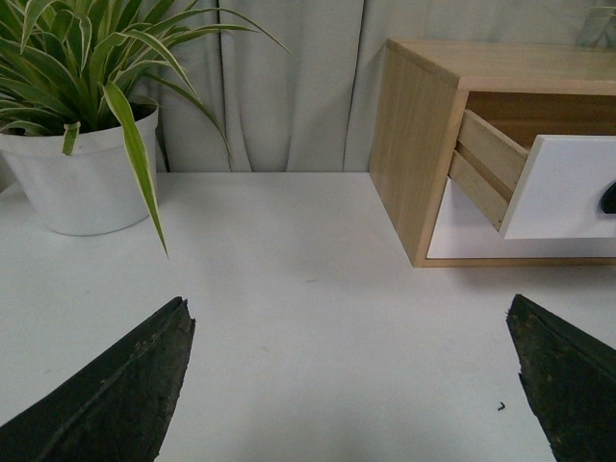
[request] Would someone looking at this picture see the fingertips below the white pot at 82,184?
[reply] yes
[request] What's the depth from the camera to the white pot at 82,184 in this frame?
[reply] 16.4 inches
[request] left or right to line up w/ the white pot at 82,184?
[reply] left
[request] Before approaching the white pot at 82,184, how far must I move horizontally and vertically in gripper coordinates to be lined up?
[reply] left: 10.1 inches / down: 3.6 inches
